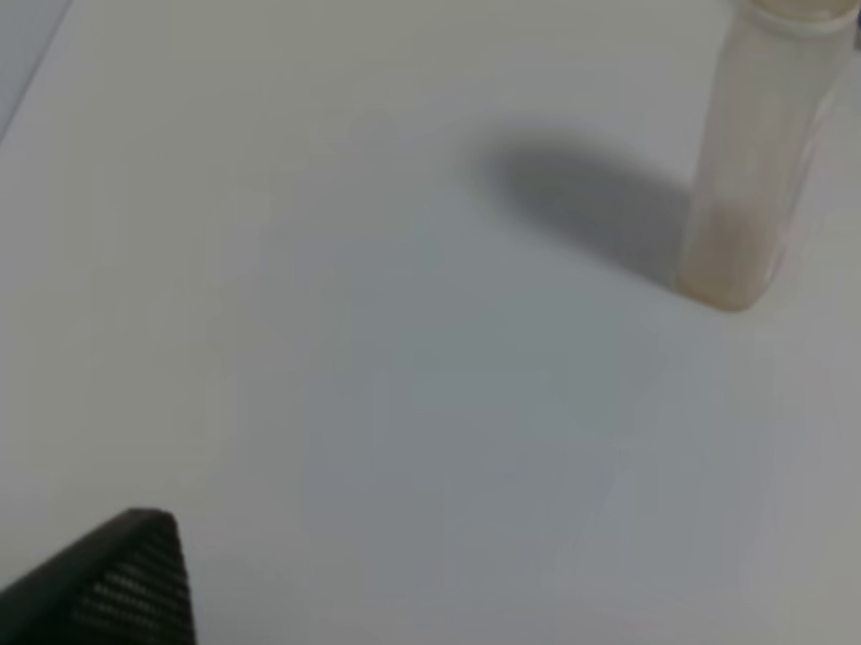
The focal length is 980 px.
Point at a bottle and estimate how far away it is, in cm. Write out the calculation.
Position in the image: (794, 33)
Edges: (709, 109), (814, 140)
Size in pixels = sqrt((814 - 709)**2 + (140 - 109)**2) = 109 px
Physical size ~ 3.8 cm
Depth = focal length * physical size / size in pixels = 980 * 3.8 / 109 = 34.2 cm
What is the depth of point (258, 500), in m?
0.346
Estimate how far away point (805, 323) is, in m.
0.400
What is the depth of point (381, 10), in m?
0.538
